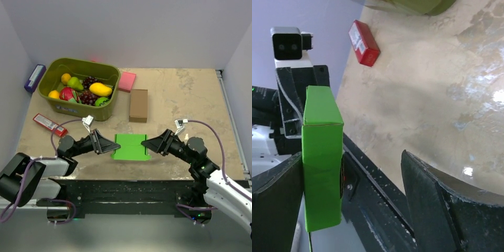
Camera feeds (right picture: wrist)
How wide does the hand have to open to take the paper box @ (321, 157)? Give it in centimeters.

2.4 cm

